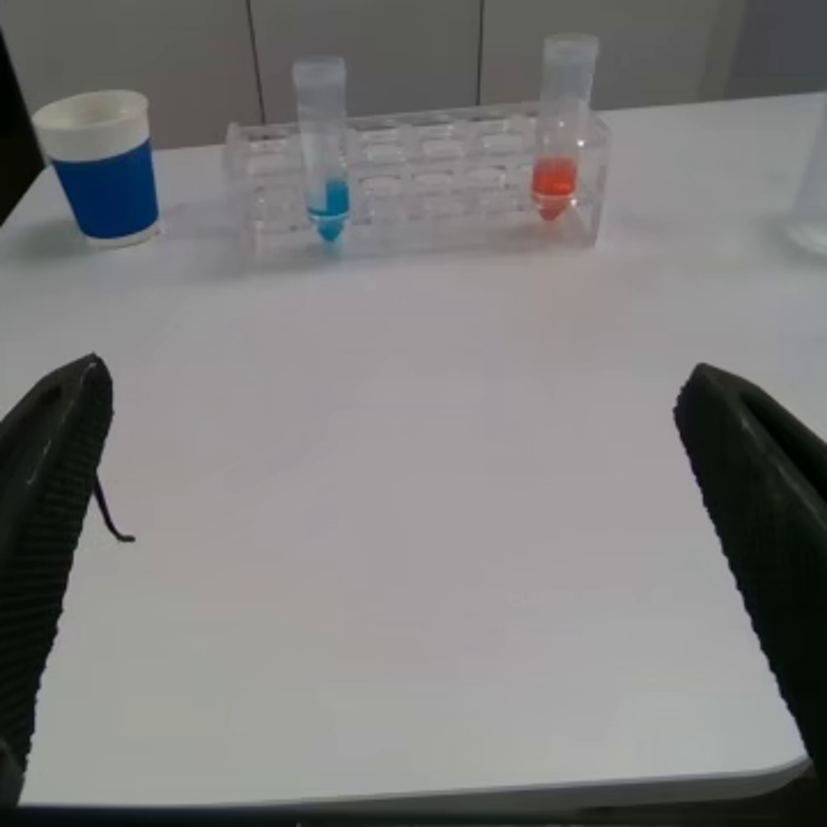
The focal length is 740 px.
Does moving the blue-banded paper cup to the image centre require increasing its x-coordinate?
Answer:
yes
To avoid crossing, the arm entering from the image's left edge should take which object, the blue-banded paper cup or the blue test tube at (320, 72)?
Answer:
the blue-banded paper cup
